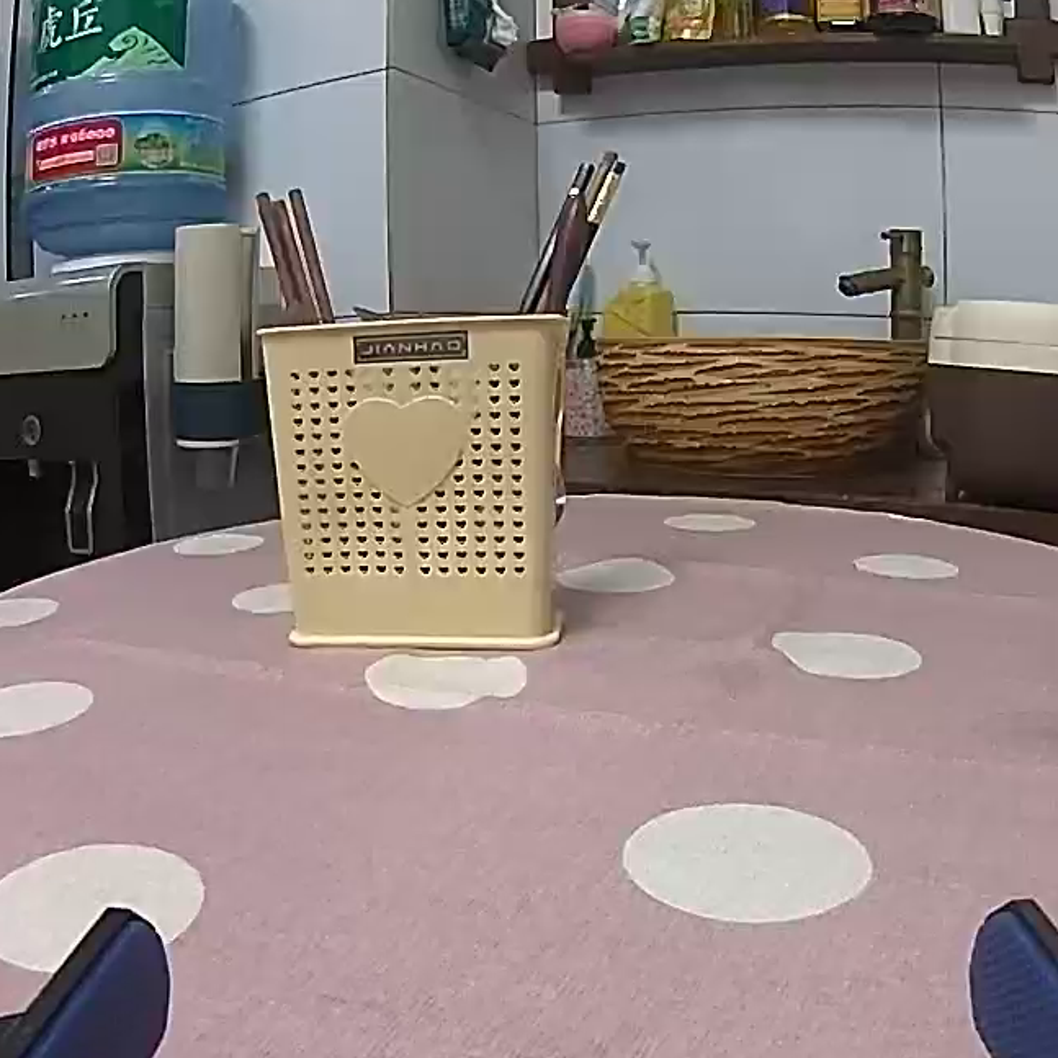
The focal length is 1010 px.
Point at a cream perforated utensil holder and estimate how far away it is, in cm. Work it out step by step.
Pixel: (416, 430)
Endpoints: (278, 482), (556, 482)
Size in the image = 556 - 278 = 278 px
Real size ≈ 13.1 cm
Depth = focal length · real size / size in the image = 1010 · 13.1 / 278 = 47.6 cm
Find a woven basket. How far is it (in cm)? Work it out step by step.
Pixel: (689, 401)
Endpoints: (762, 337), (762, 471)
Size in the image = 471 - 337 = 134 px
Real size ≈ 13.3 cm
Depth = focal length · real size / size in the image = 1010 · 13.3 / 134 = 100.2 cm
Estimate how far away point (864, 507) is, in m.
0.884
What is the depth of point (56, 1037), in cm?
7.9
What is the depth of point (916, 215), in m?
1.205
